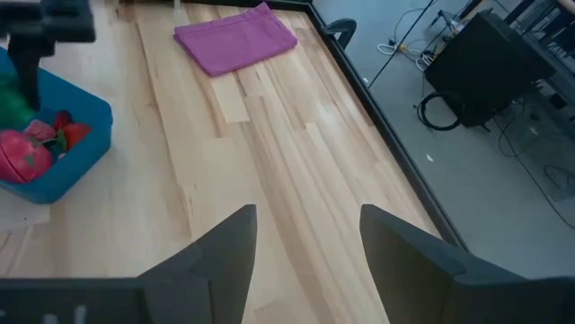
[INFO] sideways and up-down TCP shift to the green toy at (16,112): 26.2 cm left and 0.5 cm up
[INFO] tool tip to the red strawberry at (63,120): 37.9 cm
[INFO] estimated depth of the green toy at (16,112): 26.9 cm
